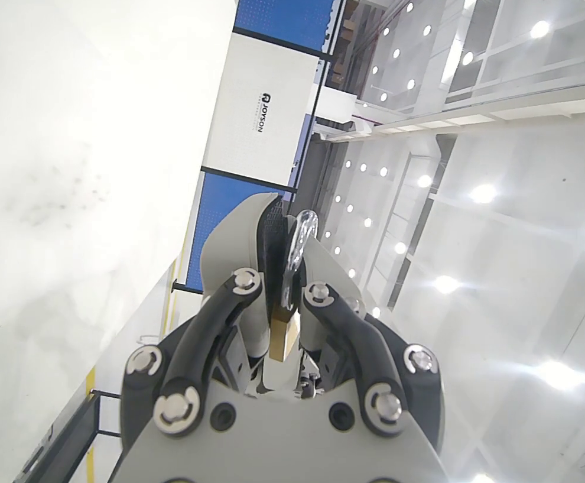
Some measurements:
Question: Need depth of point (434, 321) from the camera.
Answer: about 531 cm

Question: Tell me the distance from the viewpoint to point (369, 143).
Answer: about 791 cm

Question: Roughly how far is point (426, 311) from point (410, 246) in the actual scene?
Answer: about 142 cm

